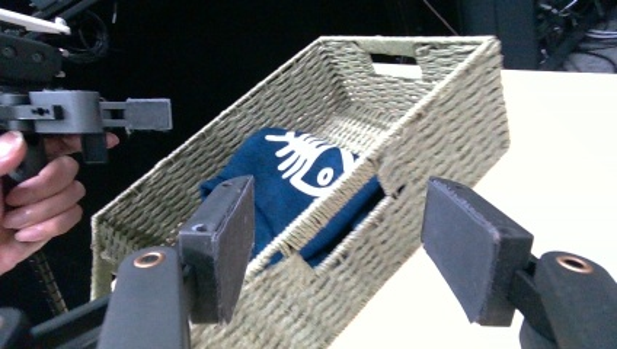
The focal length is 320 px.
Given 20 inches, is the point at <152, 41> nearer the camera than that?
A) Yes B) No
B
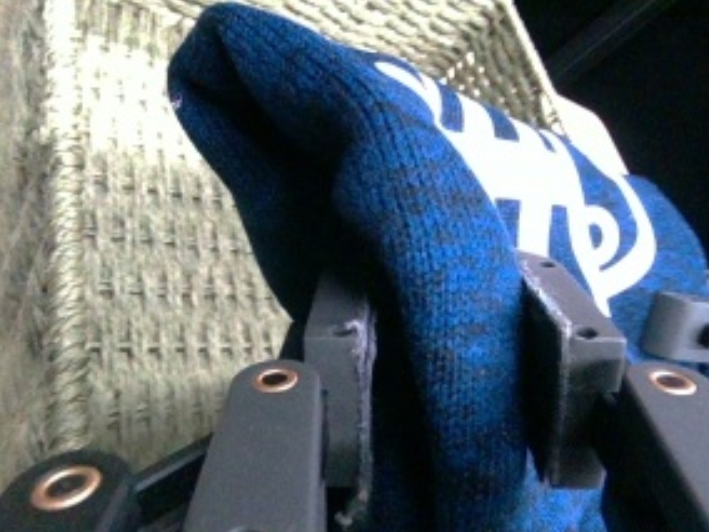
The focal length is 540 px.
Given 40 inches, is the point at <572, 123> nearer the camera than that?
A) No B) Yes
B
